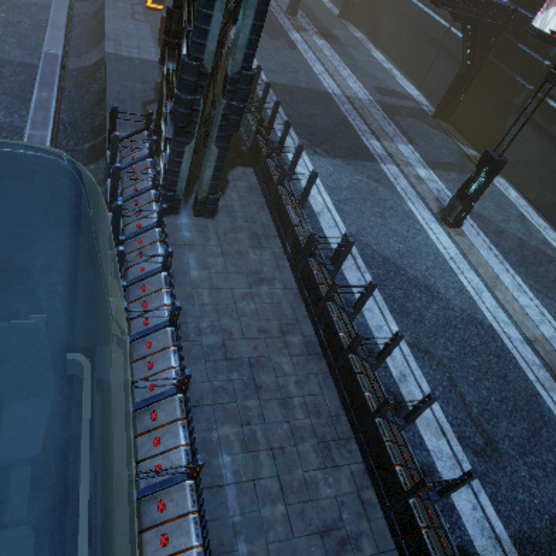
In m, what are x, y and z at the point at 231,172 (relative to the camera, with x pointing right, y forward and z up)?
(-1.31, 12.38, 2.98)

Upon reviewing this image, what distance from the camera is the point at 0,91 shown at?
13.4 m

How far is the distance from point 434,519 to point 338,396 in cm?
236

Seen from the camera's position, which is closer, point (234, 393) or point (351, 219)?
point (234, 393)

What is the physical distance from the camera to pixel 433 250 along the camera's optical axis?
1285 cm

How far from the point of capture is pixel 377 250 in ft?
39.5

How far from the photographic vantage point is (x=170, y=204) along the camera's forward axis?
33.2 ft

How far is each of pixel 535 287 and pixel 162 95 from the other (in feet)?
37.5

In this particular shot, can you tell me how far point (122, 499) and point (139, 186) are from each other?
6.34 metres

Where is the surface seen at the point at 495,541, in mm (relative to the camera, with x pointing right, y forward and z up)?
(3444, 7757, -4143)

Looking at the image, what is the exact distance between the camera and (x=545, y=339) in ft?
38.3

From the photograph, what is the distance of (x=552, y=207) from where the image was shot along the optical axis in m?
16.2

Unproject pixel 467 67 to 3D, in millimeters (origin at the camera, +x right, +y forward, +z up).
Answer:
(7807, 18441, 8782)

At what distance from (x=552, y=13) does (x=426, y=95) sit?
22.1ft

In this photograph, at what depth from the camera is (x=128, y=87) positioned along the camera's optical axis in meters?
13.8

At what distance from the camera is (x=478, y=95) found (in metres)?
18.9

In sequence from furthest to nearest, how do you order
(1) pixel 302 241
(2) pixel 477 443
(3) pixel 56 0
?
1. (3) pixel 56 0
2. (1) pixel 302 241
3. (2) pixel 477 443

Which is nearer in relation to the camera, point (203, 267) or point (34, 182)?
point (34, 182)

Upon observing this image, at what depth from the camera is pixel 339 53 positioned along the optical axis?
2252cm

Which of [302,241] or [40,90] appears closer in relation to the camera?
[302,241]

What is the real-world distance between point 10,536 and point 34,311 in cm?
235

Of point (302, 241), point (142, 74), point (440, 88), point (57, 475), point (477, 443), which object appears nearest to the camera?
point (57, 475)

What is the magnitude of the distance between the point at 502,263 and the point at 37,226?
13.0 meters
